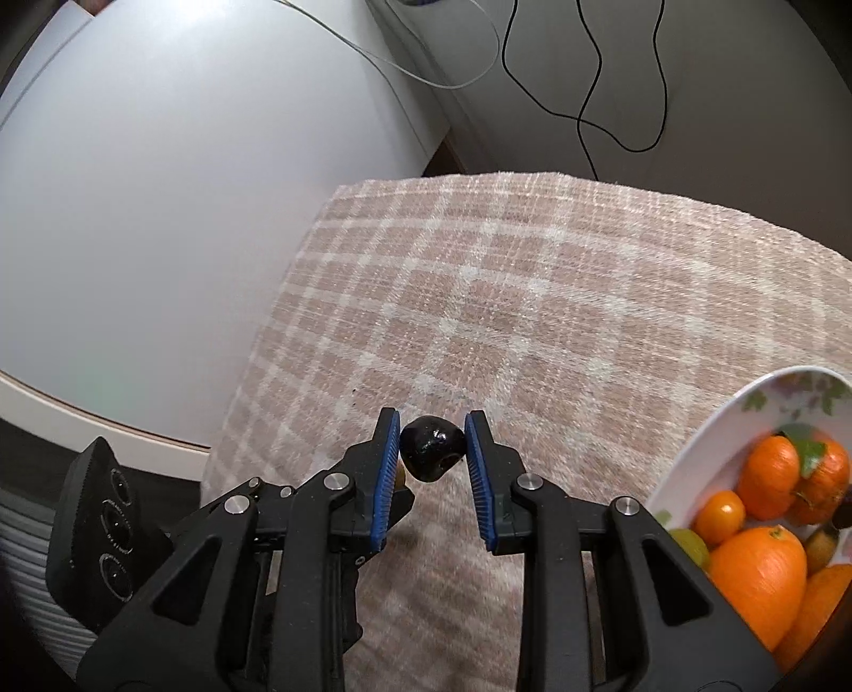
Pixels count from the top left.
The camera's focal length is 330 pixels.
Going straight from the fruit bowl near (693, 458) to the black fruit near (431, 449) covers 10.8 centimetres.
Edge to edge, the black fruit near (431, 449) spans 2.6 centimetres.
